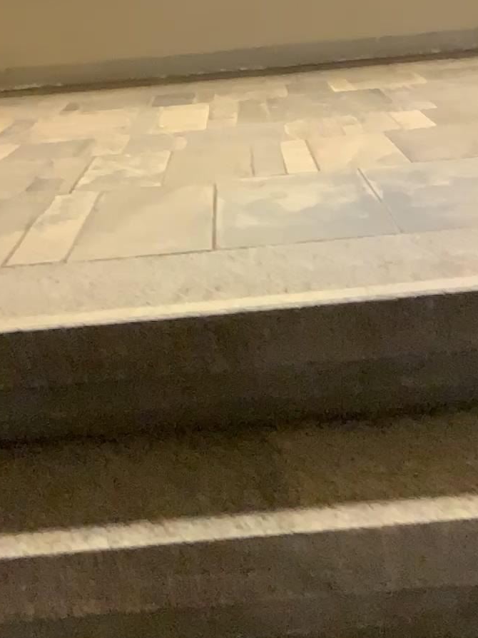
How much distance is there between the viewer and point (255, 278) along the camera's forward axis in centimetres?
152

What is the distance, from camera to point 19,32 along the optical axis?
4.34 meters

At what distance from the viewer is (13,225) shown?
197cm

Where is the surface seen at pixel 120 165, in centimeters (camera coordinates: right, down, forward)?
(-25, -33, 245)

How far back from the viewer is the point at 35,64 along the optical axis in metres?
4.36

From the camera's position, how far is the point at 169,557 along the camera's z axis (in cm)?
116

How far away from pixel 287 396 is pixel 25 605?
17.0 inches

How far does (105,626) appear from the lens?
1.24 meters

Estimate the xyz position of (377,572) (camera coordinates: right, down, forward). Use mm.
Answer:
(144, 262, 1164)

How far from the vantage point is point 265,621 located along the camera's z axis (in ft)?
4.06

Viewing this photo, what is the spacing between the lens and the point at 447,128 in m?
2.55

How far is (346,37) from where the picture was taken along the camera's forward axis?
435 cm

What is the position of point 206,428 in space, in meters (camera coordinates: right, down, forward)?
(-0.04, 0.14, 1.44)
